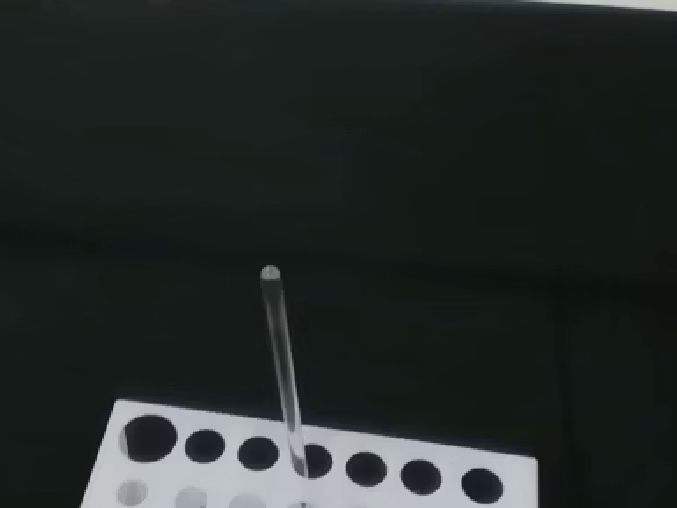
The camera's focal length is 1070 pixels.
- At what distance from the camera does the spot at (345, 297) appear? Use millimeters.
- 744 mm
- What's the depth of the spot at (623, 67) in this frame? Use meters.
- 0.925 m
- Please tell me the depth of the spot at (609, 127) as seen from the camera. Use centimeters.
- 87.4 cm
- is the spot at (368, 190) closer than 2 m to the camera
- Yes
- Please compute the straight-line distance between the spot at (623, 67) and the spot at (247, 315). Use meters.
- 0.415 m
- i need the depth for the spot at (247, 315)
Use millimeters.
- 730 mm
